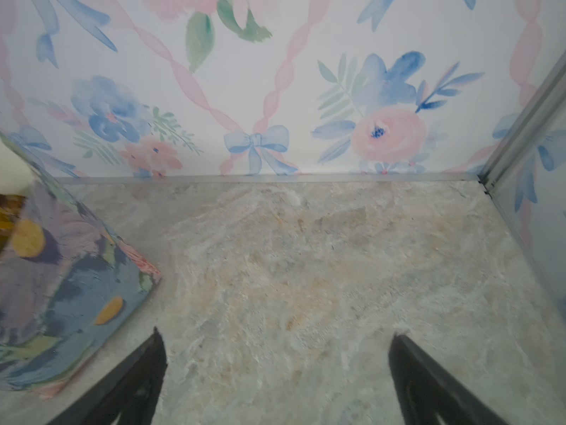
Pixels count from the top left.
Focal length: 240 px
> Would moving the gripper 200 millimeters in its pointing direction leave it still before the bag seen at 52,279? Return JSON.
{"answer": false}
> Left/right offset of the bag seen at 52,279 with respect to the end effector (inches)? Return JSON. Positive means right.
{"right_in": -8.0}
